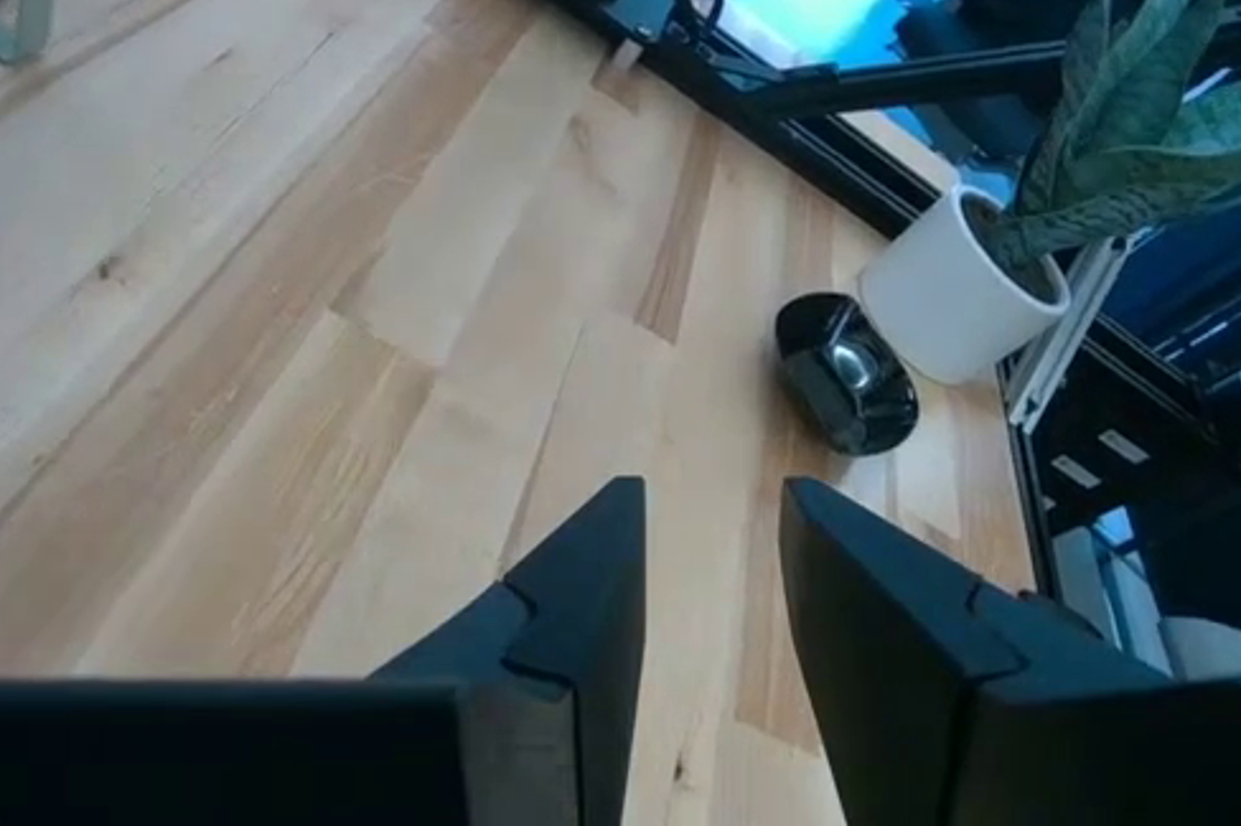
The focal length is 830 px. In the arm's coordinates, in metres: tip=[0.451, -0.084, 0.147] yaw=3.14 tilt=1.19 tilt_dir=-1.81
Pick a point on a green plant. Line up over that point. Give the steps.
Green plant: at (1138, 156)
Going straight down, the gripper lands at: (379, 824)
Gap right in the picture ≈ 0.250 m
Gap up in the picture ≈ 0.284 m
Picture right, in the arm's axes = (cos(yaw), sin(yaw)) = (cos(3.14), sin(3.14)) = (-1.000, 0.002)
Picture up, in the arm's axes = (-sin(yaw), cos(yaw)) = (-0.002, -1.000)
Move = gap right × picture right + gap up × picture up = 0.250 × (-1.000, 0.002) + 0.284 × (-0.002, -1.000) = (-0.251, -0.283) m
New position = tip + move = (0.451, -0.084) + (-0.251, -0.283) = (0.200, -0.367) m
Length of the move = √((-0.251)² + (-0.283)²) = 0.378 m
Already lined up (within 0.02 m)? 0.378 ≥ 0.02, so no
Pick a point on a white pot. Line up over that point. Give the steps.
White pot: at (952, 313)
Going straight down, the gripper lands at: (379, 824)
Gap right in the picture ≈ 0.245 m
Gap up in the picture ≈ 0.283 m
Picture right, in the arm's axes = (cos(yaw), sin(yaw)) = (cos(3.14), sin(3.14)) = (-1.000, 0.002)
Picture up, in the arm's axes = (-sin(yaw), cos(yaw)) = (-0.002, -1.000)
Move = gap right × picture right + gap up × picture up = 0.245 × (-1.000, 0.002) + 0.283 × (-0.002, -1.000) = (-0.246, -0.283) m
New position = tip + move = (0.451, -0.084) + (-0.246, -0.283) = (0.205, -0.367) m
Length of the move = √((-0.246)² + (-0.283)²) = 0.375 m
Already lined up (within 0.02 m)? 0.375 ≥ 0.02, so no
